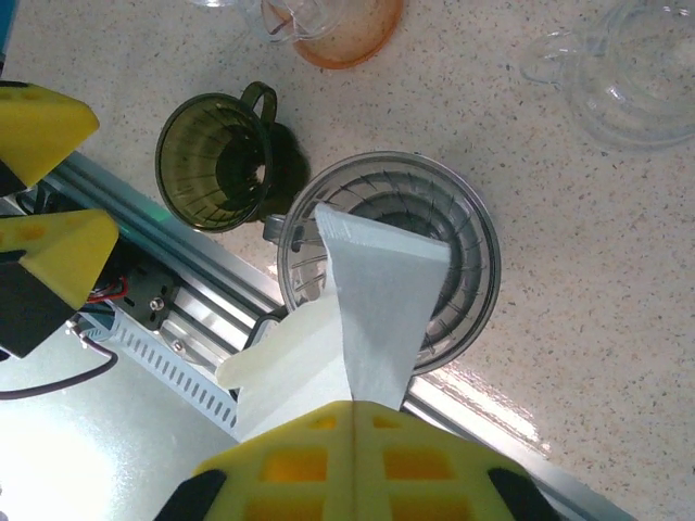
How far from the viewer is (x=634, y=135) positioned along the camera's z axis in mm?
303

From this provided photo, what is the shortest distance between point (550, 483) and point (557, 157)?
0.865ft

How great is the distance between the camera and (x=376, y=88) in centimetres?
36.0

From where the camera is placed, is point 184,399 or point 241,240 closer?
point 241,240

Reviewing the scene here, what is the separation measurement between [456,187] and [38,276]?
0.169 meters

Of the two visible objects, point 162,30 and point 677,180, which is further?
point 162,30

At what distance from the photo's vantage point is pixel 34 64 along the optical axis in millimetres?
483

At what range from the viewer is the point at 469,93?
1.105 feet

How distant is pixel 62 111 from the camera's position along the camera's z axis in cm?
22.9

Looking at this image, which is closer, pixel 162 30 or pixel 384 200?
pixel 384 200

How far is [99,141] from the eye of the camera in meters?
0.464

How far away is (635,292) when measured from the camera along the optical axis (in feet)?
1.031

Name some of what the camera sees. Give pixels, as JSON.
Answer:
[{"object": "white paper coffee filter", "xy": [375, 309]}, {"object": "clear grey dripper", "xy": [478, 244]}]

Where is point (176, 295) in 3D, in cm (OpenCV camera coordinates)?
(-18.4, 3.3, 45.1)

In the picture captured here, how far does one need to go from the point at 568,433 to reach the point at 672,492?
0.080 m

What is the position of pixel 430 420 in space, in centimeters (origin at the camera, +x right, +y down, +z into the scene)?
(7.2, 13.8, 37.5)

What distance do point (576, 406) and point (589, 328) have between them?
6.4cm

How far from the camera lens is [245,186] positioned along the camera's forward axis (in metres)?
0.394
